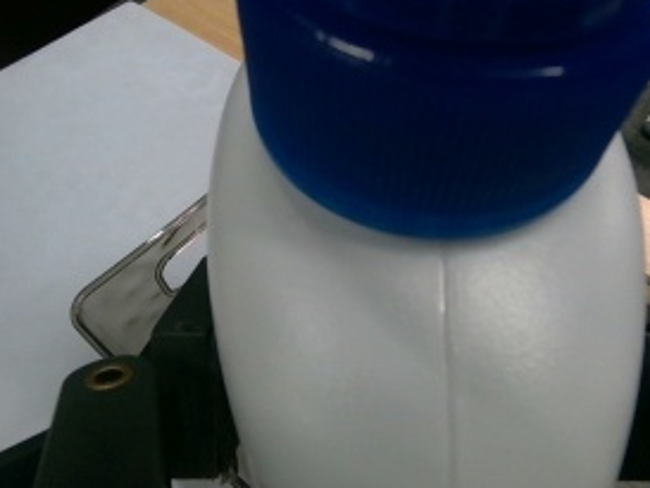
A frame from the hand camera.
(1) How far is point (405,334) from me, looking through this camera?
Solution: ~6.2 cm
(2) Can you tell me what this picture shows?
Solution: A close-up of a white plastic bottle with a blue cap, with dark gripper-like parts beside it and a clear, dark-edged case and a white sheet behind it.
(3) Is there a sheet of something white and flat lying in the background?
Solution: Yes, on the left.
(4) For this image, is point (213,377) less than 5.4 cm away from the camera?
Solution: no
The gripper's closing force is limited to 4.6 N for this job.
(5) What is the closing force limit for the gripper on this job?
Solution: The closing force limit is 4.6 N.
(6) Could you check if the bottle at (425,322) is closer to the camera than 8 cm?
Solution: yes
